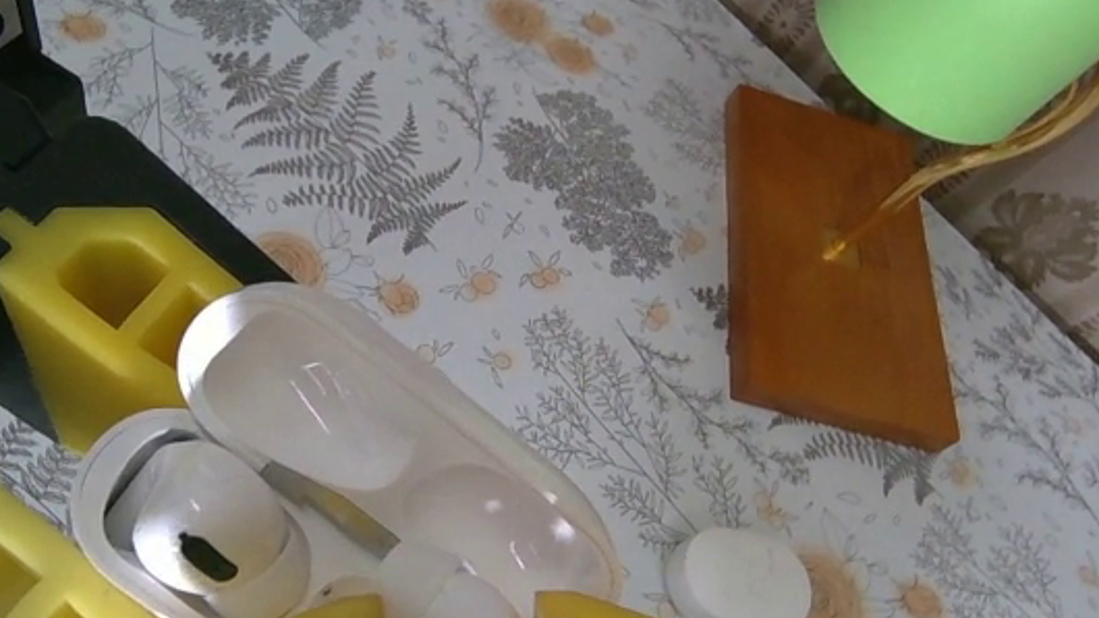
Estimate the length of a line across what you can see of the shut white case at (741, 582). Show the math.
Real size ≈ 6.2 cm
Edges: (666, 582), (809, 582)
Size in the image = 809 − 666 = 143 px
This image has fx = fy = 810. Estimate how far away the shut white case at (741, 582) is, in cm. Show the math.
Distance = focal length × real size / size in the image = 810 × 6.2 / 143 = 35.1 cm
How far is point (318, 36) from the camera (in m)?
0.459
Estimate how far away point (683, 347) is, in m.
0.418
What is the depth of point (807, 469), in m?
0.401
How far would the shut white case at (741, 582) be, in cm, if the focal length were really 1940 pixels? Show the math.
Distance = focal length × real size / size in the image = 1940 × 6.2 / 143 = 84.1 cm
